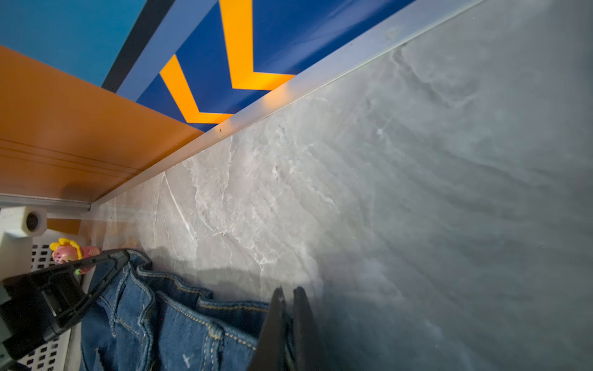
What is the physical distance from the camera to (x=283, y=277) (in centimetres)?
11.8

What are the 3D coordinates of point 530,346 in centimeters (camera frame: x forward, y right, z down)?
(6.0, 7.0, 4.5)

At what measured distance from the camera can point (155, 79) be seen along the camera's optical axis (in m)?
0.175

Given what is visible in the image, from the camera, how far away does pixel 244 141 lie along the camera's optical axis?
16.6cm

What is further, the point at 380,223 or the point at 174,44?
the point at 174,44

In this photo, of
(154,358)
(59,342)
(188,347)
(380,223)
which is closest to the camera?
(380,223)

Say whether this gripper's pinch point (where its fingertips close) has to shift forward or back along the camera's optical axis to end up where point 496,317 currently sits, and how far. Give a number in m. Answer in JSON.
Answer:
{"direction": "back", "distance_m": 0.029}

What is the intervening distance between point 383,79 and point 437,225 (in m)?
0.068

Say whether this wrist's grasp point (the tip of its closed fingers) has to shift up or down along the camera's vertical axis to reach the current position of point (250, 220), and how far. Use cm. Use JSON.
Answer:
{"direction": "up", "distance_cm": 2.4}

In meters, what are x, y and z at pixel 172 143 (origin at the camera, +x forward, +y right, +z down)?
(0.284, -0.159, -0.046)

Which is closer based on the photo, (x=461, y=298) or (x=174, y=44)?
(x=461, y=298)

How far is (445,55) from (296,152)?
0.082 m

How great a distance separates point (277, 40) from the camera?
0.144 meters

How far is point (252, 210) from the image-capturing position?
0.145m

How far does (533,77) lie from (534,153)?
0.98 inches

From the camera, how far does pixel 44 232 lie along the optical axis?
0.378m

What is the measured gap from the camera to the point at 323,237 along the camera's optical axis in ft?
0.353

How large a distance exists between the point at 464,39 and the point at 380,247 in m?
0.087

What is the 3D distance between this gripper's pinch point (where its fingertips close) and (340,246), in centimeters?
3.3

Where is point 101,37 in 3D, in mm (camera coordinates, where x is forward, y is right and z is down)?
(139, -126, -89)

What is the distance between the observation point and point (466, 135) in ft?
0.258

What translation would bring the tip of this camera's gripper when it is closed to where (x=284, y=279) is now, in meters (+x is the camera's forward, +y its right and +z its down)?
(0.023, -0.002, 0.003)

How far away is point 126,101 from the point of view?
0.661 feet

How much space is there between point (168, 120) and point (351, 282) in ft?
0.777

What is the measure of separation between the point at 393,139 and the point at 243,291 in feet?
0.401

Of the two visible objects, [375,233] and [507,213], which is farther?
[375,233]

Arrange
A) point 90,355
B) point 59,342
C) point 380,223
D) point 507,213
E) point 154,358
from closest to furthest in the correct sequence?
point 507,213, point 380,223, point 154,358, point 90,355, point 59,342
